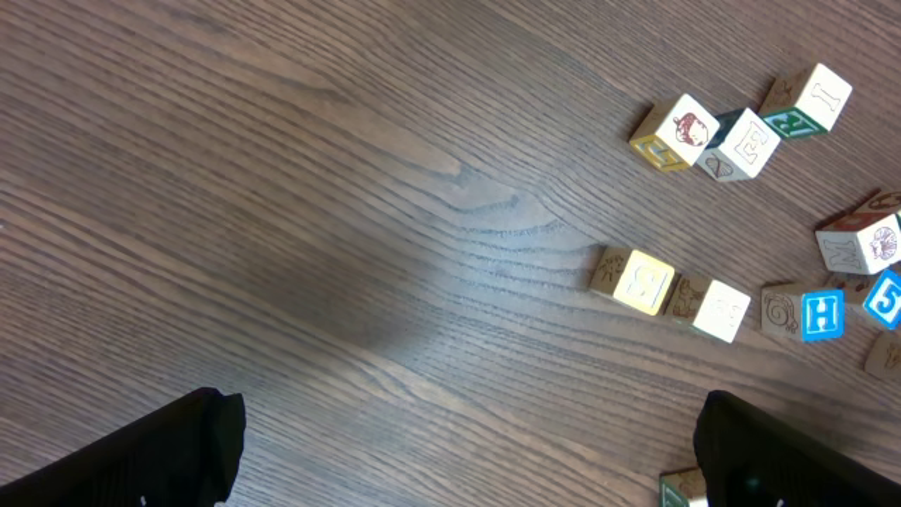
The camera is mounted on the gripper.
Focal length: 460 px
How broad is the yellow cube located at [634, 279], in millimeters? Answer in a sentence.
To grasp the yellow cube located at [634, 279], the gripper must open about 41 millimeters.
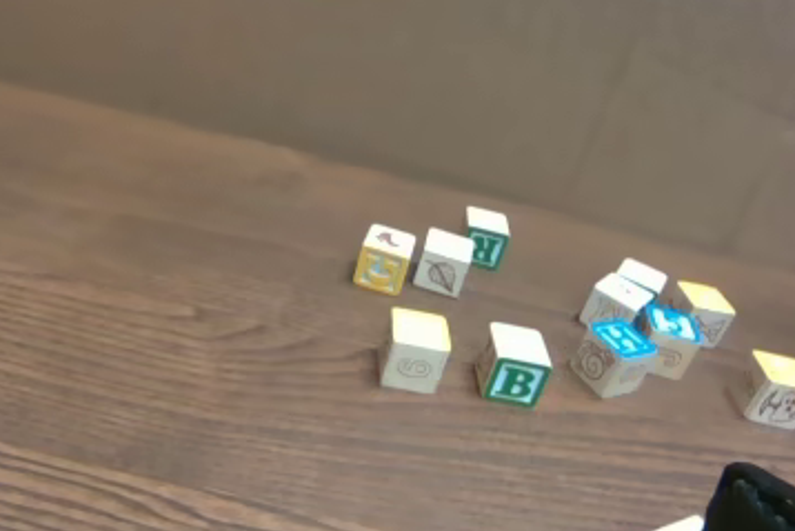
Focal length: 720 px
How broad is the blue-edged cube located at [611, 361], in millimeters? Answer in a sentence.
To grasp the blue-edged cube located at [611, 361], the gripper must open about 42 millimeters.
